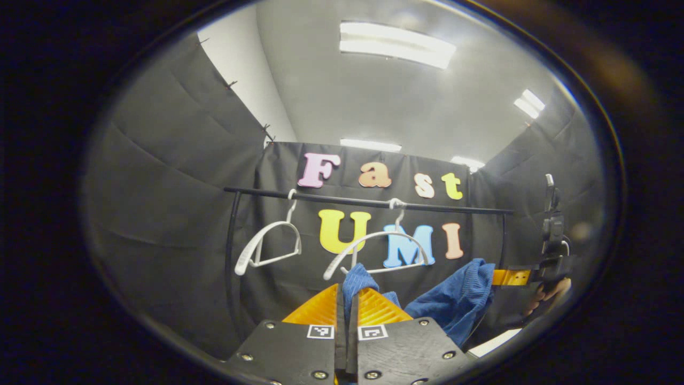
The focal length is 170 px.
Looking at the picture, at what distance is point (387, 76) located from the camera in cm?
148.5

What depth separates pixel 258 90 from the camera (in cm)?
130.0

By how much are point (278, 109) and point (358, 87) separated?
108.3 cm

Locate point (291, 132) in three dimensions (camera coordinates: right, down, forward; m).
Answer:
(-0.797, -1.138, 2.452)

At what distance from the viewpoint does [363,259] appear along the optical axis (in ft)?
3.084

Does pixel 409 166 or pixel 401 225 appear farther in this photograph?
pixel 409 166

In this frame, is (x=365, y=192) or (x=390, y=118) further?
(x=390, y=118)

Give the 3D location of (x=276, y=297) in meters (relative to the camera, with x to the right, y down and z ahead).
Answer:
(-0.406, 0.719, 0.830)

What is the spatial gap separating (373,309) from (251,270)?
3.641 ft

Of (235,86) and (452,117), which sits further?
(452,117)

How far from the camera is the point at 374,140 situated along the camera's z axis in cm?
275.4

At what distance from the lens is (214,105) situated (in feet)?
2.281

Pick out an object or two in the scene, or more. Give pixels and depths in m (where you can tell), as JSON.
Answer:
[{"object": "rail", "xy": [363, 201], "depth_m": 0.435}, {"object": "blue ribbed garment", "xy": [454, 299]}]

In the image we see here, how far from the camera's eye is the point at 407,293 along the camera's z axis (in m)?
0.825

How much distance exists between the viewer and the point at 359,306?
100 millimetres

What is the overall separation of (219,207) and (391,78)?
7.311 ft

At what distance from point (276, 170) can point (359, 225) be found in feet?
2.519

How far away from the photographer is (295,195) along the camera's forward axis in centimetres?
43.6
